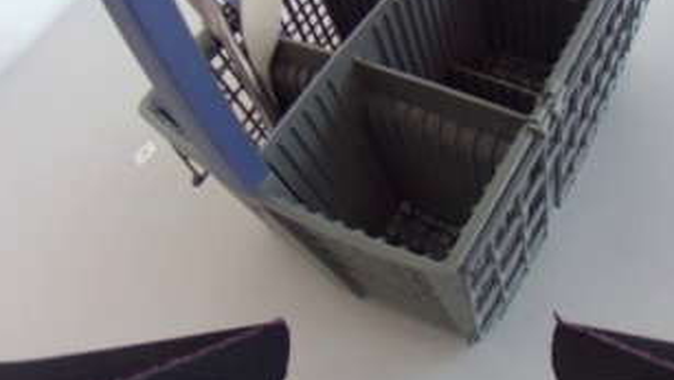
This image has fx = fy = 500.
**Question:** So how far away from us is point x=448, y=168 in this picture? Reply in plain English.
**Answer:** I'd say 0.199 m.

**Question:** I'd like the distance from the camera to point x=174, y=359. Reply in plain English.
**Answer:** Roughly 0.069 m.

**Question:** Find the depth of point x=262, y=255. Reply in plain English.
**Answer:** Roughly 0.285 m from the viewpoint.

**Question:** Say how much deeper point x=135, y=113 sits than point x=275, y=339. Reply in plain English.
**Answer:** Just about 0.298 m.

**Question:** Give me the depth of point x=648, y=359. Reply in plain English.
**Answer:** Around 0.058 m.

